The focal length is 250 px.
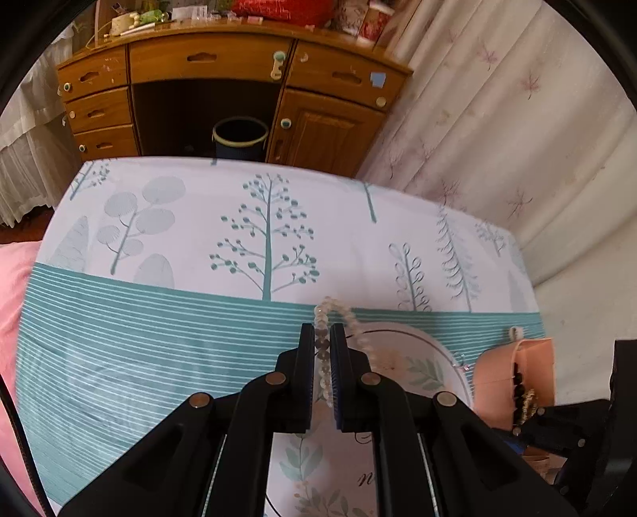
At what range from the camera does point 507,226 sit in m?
0.383

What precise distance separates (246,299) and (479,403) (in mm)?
237

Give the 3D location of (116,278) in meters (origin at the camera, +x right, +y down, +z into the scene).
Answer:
(-0.156, 0.007, 0.143)

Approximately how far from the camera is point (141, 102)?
20.66 inches

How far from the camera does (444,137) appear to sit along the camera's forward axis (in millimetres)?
454

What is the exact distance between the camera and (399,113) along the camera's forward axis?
62.2cm

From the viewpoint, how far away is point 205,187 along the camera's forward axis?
20.3cm

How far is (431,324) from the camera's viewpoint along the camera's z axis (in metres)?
0.207

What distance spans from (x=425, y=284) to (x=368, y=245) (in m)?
0.069

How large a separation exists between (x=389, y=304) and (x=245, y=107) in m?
1.025

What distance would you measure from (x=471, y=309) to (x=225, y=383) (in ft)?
0.824

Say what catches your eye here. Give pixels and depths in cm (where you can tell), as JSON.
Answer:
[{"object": "bin", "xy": [241, 137], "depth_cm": 91.6}, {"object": "wooden desk", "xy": [223, 78], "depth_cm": 50.9}, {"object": "pink box", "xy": [497, 378], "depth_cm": 16.0}, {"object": "white pearl bracelet", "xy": [350, 317]}, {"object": "round plate", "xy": [414, 350], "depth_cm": 19.0}]

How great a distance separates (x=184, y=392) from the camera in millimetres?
129

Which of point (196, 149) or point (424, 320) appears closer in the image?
point (424, 320)

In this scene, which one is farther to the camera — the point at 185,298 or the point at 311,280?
the point at 311,280

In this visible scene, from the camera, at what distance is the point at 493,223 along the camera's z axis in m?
0.422

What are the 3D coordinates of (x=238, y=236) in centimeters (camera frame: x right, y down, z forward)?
(-6.4, -2.7, 19.1)

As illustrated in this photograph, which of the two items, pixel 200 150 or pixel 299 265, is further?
pixel 200 150
